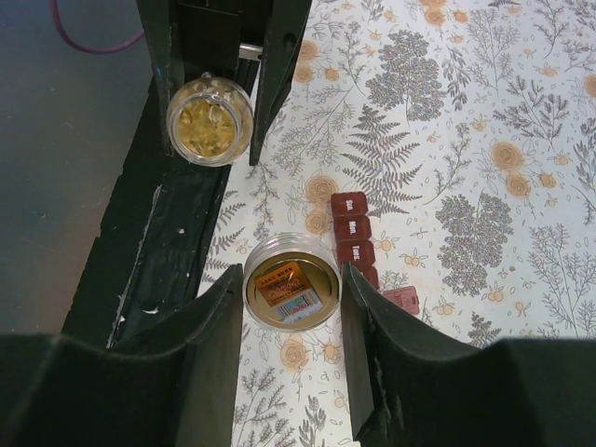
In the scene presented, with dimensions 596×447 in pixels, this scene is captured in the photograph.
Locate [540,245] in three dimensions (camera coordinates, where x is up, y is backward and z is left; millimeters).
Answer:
(-20, -415, -278)

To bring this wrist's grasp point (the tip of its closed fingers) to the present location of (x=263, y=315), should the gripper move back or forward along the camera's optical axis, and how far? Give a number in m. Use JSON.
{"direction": "back", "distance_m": 0.046}

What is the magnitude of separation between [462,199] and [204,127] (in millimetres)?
338

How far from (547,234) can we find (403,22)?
0.349m

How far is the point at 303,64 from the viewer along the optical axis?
19.65 inches

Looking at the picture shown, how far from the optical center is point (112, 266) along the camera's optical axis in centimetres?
40.5

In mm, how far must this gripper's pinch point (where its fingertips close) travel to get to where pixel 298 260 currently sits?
15

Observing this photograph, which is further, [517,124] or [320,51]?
[320,51]

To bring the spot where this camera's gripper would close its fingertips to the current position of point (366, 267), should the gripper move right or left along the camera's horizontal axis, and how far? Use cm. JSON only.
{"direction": "right", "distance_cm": 7.2}

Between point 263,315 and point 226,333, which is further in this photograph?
point 263,315

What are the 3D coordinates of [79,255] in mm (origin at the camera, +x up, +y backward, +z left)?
(-32, -410, 247)

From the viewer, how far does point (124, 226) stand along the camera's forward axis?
16.55 inches

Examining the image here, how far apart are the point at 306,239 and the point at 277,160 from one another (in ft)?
1.051

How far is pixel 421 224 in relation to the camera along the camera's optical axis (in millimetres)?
423

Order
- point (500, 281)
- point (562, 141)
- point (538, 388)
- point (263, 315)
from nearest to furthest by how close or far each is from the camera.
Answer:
1. point (538, 388)
2. point (263, 315)
3. point (500, 281)
4. point (562, 141)

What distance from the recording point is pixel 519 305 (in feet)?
1.289

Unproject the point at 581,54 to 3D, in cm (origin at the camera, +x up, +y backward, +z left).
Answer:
(24.2, -50.7, -39.6)

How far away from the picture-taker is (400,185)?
0.439 meters

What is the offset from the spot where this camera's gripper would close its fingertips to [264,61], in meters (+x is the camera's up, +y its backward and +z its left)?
(0.118, -0.069, 0.019)

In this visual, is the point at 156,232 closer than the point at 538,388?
No

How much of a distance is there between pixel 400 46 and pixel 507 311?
0.374 metres

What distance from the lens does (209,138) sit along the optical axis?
205mm

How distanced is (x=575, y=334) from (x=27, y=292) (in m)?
0.592

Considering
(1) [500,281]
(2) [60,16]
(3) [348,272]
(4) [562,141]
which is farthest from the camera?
(2) [60,16]

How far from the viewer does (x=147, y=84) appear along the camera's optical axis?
19.22 inches

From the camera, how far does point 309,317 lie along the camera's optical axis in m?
0.149

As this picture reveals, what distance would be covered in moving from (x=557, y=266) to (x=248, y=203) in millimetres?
359
